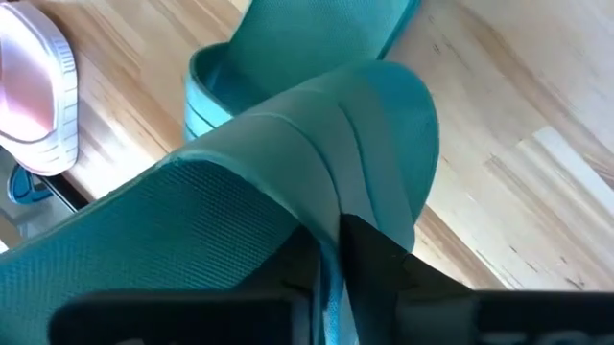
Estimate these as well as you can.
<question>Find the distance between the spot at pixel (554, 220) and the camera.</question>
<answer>19.6 cm from the camera.</answer>
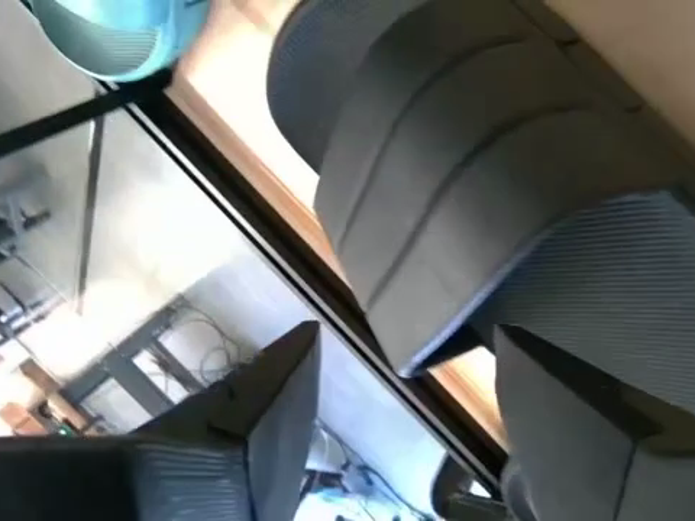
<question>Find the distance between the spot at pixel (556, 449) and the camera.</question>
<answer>7.4 cm from the camera.</answer>
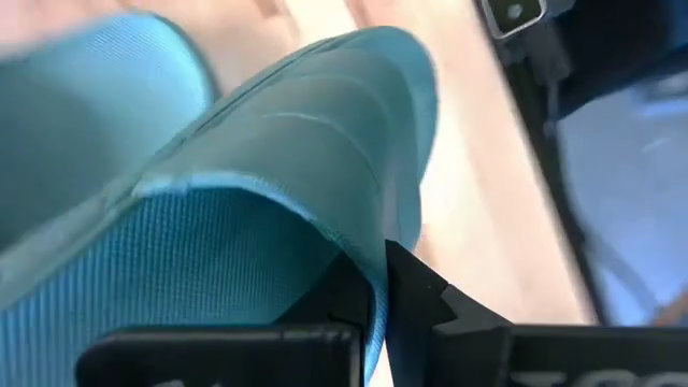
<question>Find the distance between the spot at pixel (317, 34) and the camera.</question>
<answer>24.0 cm from the camera.</answer>
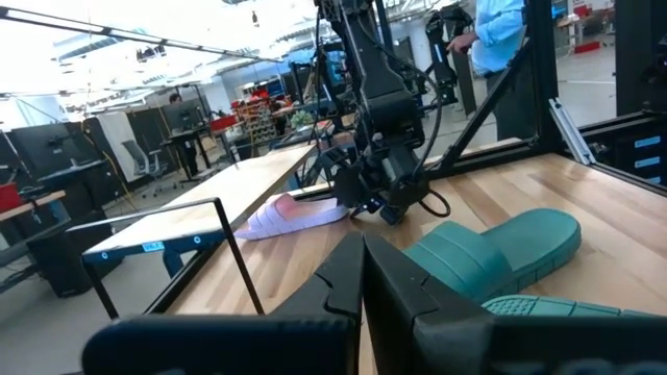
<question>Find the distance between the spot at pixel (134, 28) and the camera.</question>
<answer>408.5 cm from the camera.</answer>
